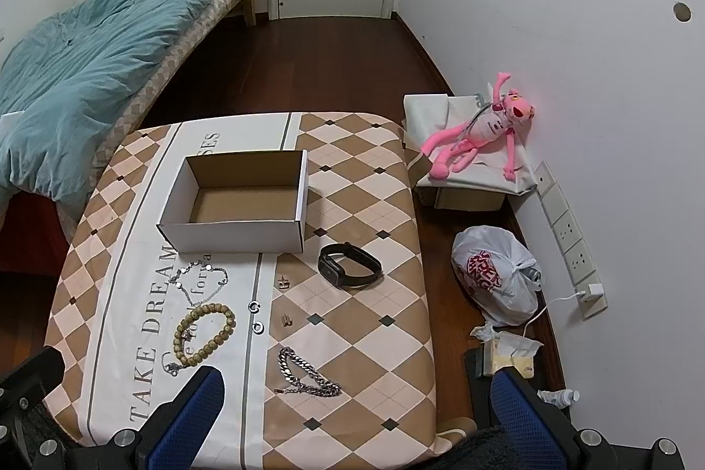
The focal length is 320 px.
farther item, the white cardboard box vs the black watch:
white cardboard box
width across the black watch (centimeters):
8
nearer of the pink plush toy and the checkered cloth near x=366, y=340:
checkered cloth
the wall socket strip distance to camera (centimeters):
65
